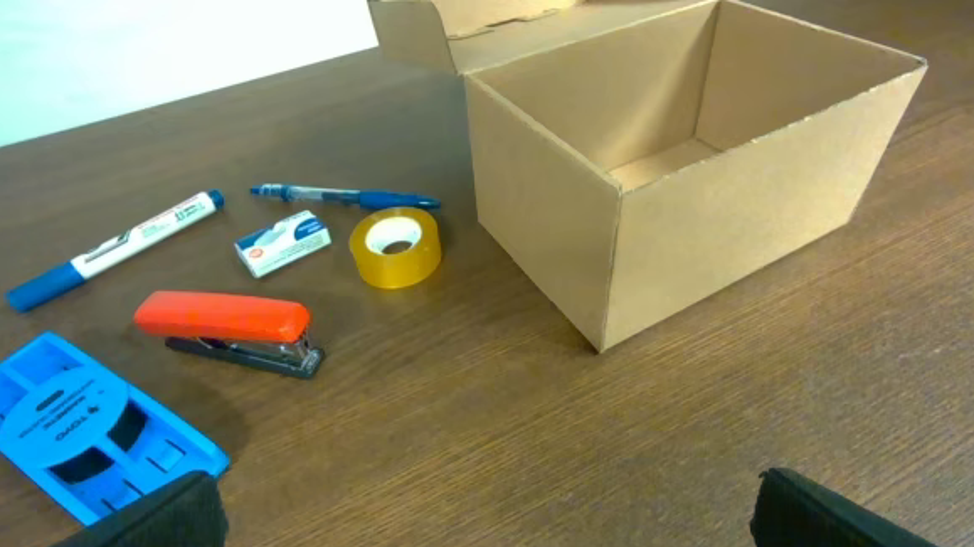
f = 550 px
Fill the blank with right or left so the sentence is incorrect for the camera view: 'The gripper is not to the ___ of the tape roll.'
Right
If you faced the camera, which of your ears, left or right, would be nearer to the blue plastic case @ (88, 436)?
Right
